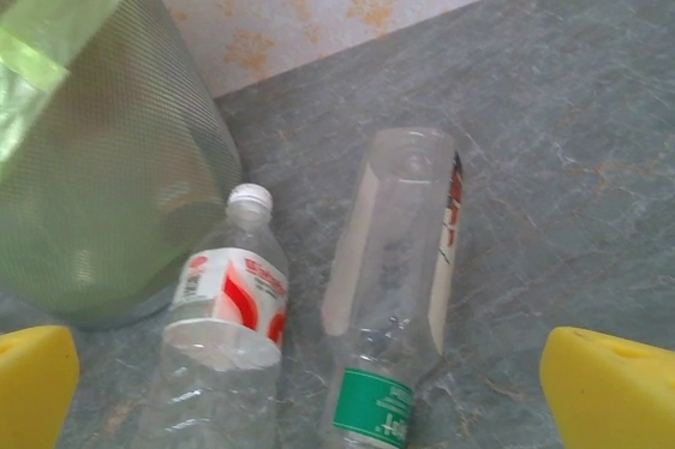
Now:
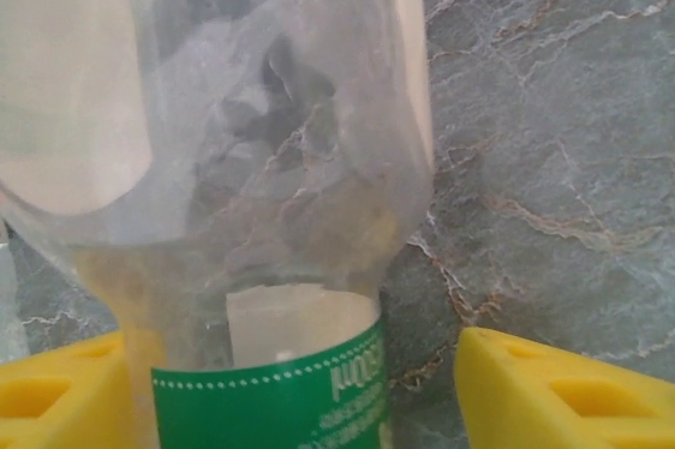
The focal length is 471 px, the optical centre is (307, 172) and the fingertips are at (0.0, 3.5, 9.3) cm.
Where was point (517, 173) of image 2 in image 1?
[487, 366]
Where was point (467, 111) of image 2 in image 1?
[469, 340]
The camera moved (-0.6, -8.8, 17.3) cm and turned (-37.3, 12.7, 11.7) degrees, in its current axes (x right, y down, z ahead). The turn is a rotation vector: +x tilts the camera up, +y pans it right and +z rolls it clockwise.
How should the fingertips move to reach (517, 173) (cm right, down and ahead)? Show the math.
Match in image 1: (487, 366)
Lens distortion: small
Without the rotation = (487, 366) rotated by (37.3, -12.7, -11.7) degrees = (371, 18)
Shift in y = 18 − 173 = -155 px
Pixels from centre = 18 − 172 = -154 px
Depth = (focal length × move down − pixels from centre × move ahead) / shift = (471 × (-8.8) − (-154) × 17.3) / (-155) = (-4144.8 − (-2664.2)) / (-155) = -1480.6 / (-155) = 9.6 cm
Right of the camera = (x − centre x) × depth / focal length = (517 − 307) × 9.6 / 471 = 4.3 cm
Down from the camera = (y − centre y) × depth / focal length = (173 − 172) × 9.6 / 471 = 0.0 cm
Offset = (right, down, depth) − fingertips = (4.3, 0.0, 9.6) − (0.0, 3.5, 9.3) = (4.3, -3.5, 0.3) cm
Would closing now pinch that exact spot? no
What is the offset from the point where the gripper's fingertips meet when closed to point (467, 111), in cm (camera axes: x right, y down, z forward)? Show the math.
Match in image 1: (469, 340)
Lens distortion: small
Without the rotation = (469, 340) rotated by (37.3, -12.7, -11.7) degrees = (354, -2)
Shift in x = 354 − 467 = -113 px
Pixels from centre = 354 − 307 = 47 px
Depth = (focal length × move right − pixels from centre × move ahead) / shift = (471 × (-0.6) − 47 × 17.3) / (-113) = (-282.6 − 813.1) / (-113) = -1095.7 / (-113) = 9.7 cm
Right of the camera = (x − centre x) × depth / focal length = (467 − 307) × 9.7 / 471 = 3.3 cm
Down from the camera = (y − centre y) × depth / focal length = (111 − 172) × 9.7 / 471 = -1.3 cm
Offset = (right, down, depth) − fingertips = (3.3, -1.3, 9.7) − (0.0, 3.5, 9.3) = (3.3, -4.8, 0.4) cm
Would closing now pinch that exact spot? no
